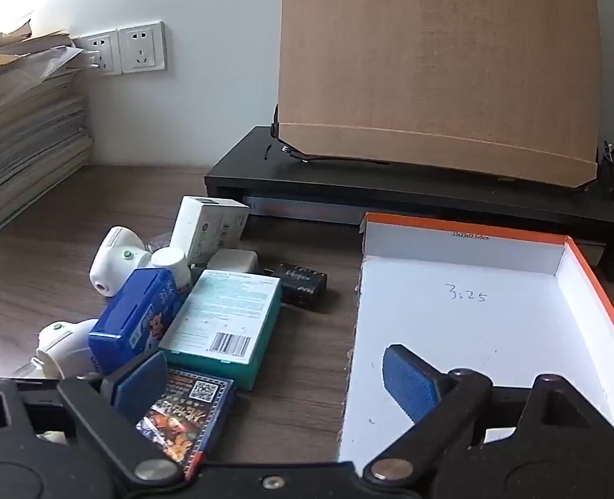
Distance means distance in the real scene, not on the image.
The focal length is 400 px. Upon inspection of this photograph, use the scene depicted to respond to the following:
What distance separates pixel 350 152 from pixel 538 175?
201 mm

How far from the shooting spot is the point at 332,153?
411 millimetres

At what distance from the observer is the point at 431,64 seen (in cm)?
37.0

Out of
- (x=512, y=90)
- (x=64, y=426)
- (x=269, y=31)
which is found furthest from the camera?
(x=269, y=31)

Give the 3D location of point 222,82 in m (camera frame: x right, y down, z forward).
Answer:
(-0.121, -0.248, 0.553)

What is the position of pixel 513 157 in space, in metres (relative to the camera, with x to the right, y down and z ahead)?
(0.212, -0.094, 0.368)

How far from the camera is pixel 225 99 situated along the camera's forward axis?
566 millimetres

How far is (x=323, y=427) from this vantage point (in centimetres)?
24.8

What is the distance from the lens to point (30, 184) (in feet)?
1.699

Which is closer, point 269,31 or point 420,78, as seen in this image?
point 420,78

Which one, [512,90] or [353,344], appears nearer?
[353,344]

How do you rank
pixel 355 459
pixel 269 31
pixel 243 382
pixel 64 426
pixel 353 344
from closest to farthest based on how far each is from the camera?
1. pixel 64 426
2. pixel 355 459
3. pixel 243 382
4. pixel 353 344
5. pixel 269 31

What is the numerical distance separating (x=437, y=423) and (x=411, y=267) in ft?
1.047

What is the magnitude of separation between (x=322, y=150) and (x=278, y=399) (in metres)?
0.255

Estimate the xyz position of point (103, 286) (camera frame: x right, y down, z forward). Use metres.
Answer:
(-0.183, 0.034, 0.332)

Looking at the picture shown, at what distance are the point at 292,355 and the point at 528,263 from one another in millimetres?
244

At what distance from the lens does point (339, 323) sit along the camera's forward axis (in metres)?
0.334

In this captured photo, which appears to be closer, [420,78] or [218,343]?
[218,343]

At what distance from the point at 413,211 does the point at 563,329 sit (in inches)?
7.43

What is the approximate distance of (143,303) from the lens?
263 mm

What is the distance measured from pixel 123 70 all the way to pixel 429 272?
0.555m

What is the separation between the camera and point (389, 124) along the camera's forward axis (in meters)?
0.399

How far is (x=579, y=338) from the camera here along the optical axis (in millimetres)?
302
